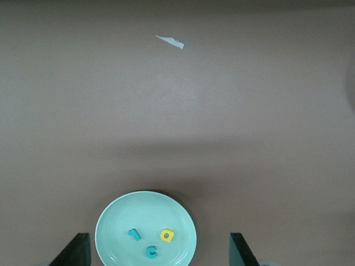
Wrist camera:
left/right + up/down from the gripper axis to the green plate @ column 116, row 246
Report lengths in millimeters. No need to be exact.
111 mm left, then 165 mm down.
Where along the depth axis is the white scrap @ column 171, row 41, counting from the camera? Report lengths in millimeters. No need to be exact.
431 mm.
Is moving up or moving down in the wrist cam view what aims the gripper at the white scrap @ column 171, row 41?
Up.
If the hand keeps moving straight where it points, how far until the fingertips are level with the green plate @ column 116, row 246? Report lengths in millimeters. No need to be exact.
301 mm.
